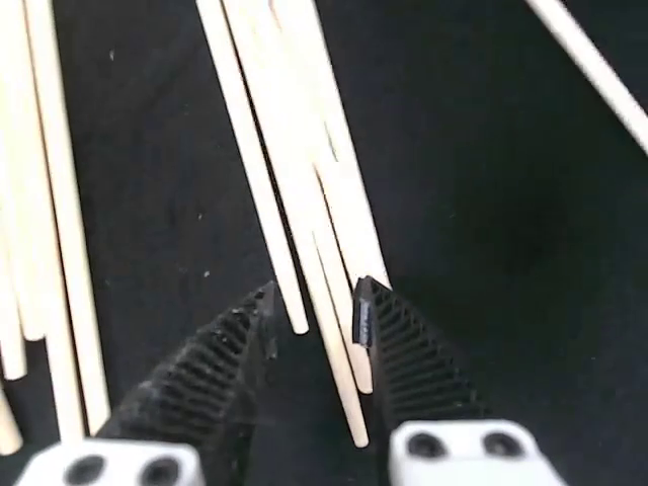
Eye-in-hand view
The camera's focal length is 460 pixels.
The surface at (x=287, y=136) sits 13.1cm from the camera.
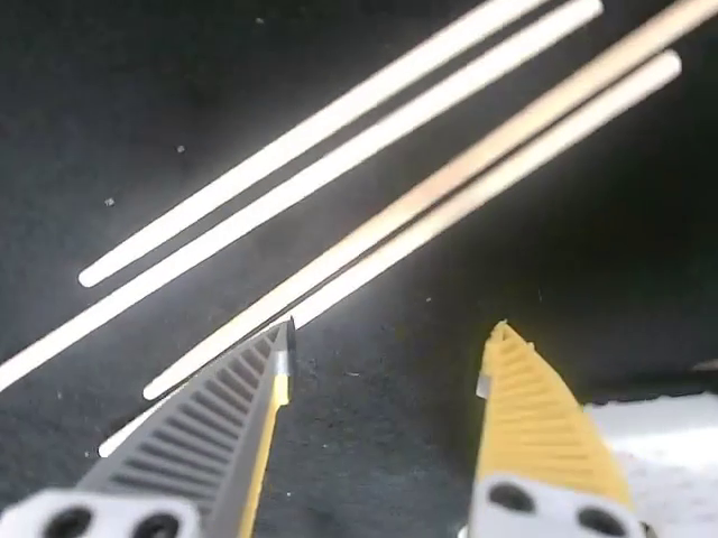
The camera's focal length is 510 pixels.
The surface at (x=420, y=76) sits 12.8cm from the camera.
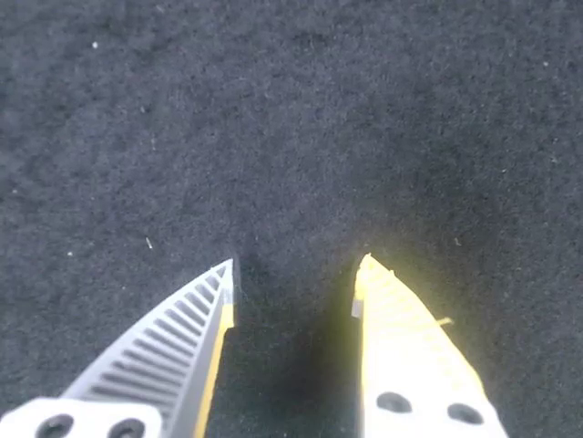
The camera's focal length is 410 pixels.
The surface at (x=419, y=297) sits 13.2cm from the camera.
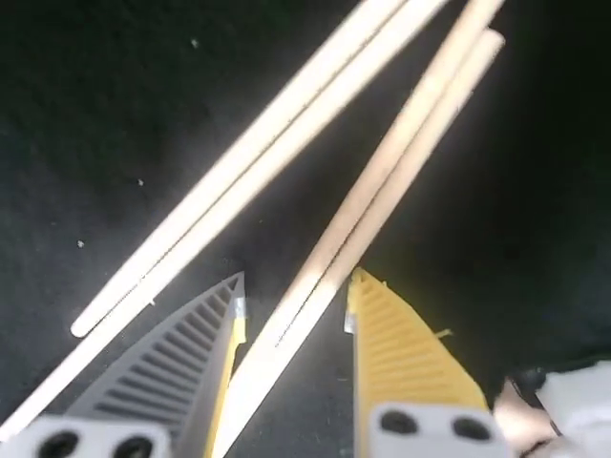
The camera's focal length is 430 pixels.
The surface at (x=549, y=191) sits 11.9cm from the camera.
